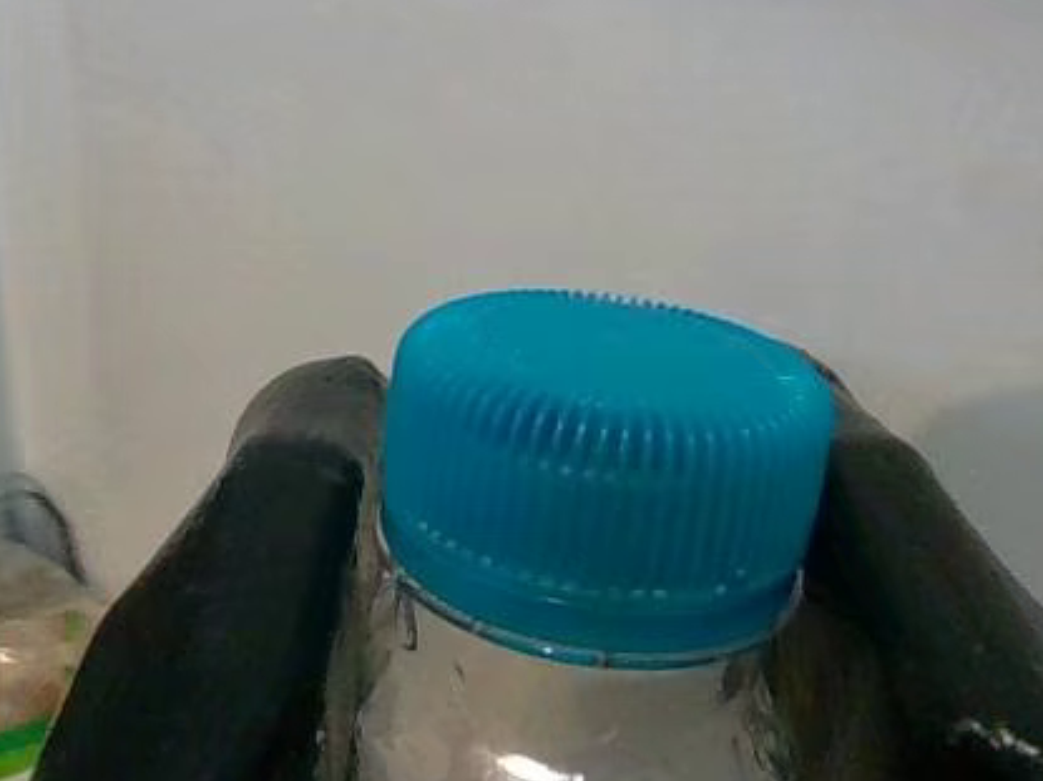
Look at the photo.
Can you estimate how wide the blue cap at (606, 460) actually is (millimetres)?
30 millimetres
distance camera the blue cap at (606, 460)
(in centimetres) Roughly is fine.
6 centimetres
